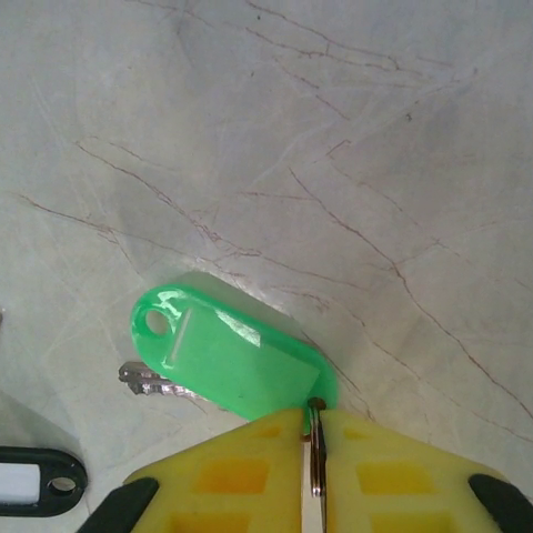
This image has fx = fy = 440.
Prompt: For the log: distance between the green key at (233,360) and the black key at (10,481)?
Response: Measured in 3D, the distance from the green key at (233,360) to the black key at (10,481) is 3.1 inches.

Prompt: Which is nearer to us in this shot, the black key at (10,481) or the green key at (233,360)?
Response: Between the green key at (233,360) and the black key at (10,481), the nearer to the camera turns out to be the green key.

